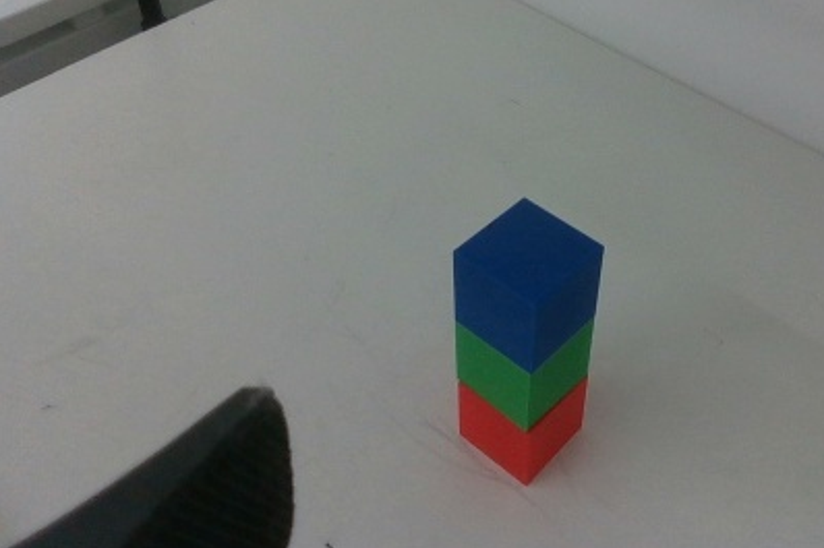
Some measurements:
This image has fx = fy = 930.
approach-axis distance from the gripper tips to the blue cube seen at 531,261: 0.291 m
